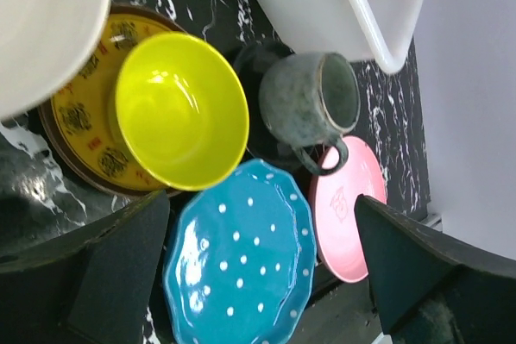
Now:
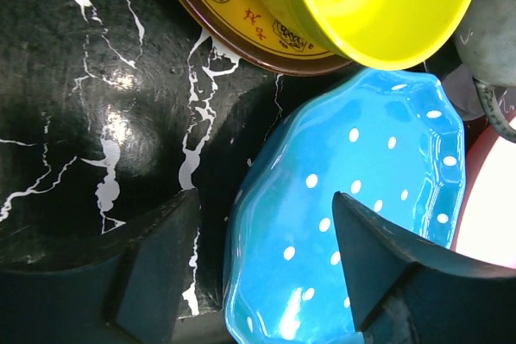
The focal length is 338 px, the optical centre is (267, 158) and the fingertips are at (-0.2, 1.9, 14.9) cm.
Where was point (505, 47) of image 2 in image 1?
[288, 132]
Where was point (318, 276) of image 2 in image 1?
[232, 297]
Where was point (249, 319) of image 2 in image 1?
[194, 338]
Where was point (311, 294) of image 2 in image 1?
[231, 311]
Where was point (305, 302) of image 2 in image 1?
[229, 317]
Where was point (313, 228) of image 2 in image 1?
[216, 270]
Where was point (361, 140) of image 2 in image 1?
[228, 208]
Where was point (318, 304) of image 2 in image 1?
[240, 316]
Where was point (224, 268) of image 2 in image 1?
[169, 314]
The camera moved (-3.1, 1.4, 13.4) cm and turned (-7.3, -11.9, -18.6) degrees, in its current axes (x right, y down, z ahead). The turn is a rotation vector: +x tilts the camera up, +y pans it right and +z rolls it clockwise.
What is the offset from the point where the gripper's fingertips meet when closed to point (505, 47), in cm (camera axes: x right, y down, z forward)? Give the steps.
Same point in image 1: (288, 132)
Lens distortion: small
With the camera's turn undone = (288, 132) rotated by (7.3, 11.9, 18.6) degrees = (375, 107)
Disparity in x = 375 − 505 = -130 px
Pixels from centre = 375 − 267 = 108 px
Depth = (focal length × move right − pixels from centre × move ahead) ÷ disparity = (338 × (-3.1) − 108 × 13.4) ÷ (-130) = (-1047.8 − 1447.2) ÷ (-130) = -2495 ÷ (-130) = 19.2 cm
Right of the camera ≈ 13.7 cm
Down from the camera ≈ -6.4 cm
From the fingertips = (right, down, depth) − fingertips = (13.7, -6.4, 19.2) − (-0.2, 1.9, 14.9) = (13.9, -8.3, 4.3) cm
Between the fingers? no
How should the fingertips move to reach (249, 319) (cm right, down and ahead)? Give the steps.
Same point in image 1: (194, 338)
Lens distortion: small
With the camera's turn undone = (194, 338) rotated by (7.3, 11.9, 18.6) degrees = (224, 263)
Disparity in y = 263 − 319 = -56 px
Pixels from centre = 263 − 158 = 105 px
Depth = (focal length × move down − pixels from centre × move ahead) ÷ disparity = (338 × 1.4 − 105 × 13.4) ÷ (-56) = (473.2 − 1407) ÷ (-56) = -933.8 ÷ (-56) = 16.7 cm
Right of the camera = (x − centre x) × depth ÷ focal length = (249 − 267) × 16.7 ÷ 338 = -0.9 cm
Down from the camera = (y − centre y) × depth ÷ focal length = (319 − 158) × 16.7 ÷ 338 = 8.0 cm
From the fingertips = (right, down, depth) − fingertips = (-0.9, 8.0, 16.7) − (-0.2, 1.9, 14.9) = (-0.7, 6.1, 1.8) cm
Between the fingers? no
